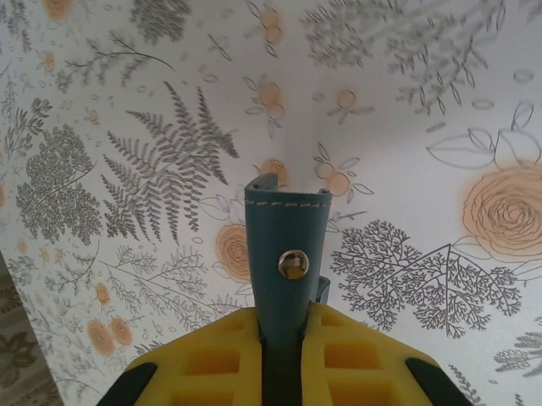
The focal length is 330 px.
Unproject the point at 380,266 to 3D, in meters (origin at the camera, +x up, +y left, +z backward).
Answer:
(-0.033, -0.055, -0.170)

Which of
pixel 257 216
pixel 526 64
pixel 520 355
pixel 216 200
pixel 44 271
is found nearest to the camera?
pixel 257 216

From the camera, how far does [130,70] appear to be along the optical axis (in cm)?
22.5

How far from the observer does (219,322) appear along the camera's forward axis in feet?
0.26

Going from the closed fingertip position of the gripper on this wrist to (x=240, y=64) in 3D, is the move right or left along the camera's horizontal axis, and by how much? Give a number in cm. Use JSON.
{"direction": "left", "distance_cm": 2.0}

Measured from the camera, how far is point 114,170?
257mm

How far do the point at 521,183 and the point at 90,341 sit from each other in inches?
15.28

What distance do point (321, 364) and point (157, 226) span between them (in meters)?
0.21

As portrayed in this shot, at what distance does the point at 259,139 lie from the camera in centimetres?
18.8

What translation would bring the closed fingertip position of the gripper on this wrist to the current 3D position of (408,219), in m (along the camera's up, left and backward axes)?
(0.027, -0.063, -0.065)

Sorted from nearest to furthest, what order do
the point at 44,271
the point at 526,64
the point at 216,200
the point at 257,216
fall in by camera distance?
the point at 257,216 < the point at 526,64 < the point at 216,200 < the point at 44,271

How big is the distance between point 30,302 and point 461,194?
461 millimetres

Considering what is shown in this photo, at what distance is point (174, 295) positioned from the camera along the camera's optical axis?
0.26 m

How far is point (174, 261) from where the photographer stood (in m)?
0.25

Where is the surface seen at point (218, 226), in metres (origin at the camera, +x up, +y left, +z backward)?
(-0.015, 0.036, -0.218)

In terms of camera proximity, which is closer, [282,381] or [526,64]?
[282,381]

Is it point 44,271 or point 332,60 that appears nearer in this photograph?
point 332,60

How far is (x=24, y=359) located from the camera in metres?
0.43

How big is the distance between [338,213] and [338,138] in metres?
0.04

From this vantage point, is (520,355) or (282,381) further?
(520,355)

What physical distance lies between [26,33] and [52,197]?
0.14 m

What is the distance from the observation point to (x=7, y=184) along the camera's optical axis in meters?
0.35

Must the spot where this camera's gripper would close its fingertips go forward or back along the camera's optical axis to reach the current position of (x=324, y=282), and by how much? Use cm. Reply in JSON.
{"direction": "forward", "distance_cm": 8.9}

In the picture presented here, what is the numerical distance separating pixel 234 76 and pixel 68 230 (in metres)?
0.23

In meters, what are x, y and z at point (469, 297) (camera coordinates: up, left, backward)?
(-0.044, -0.092, -0.153)

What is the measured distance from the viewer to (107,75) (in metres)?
0.24

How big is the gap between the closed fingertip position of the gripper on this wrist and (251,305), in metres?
0.13
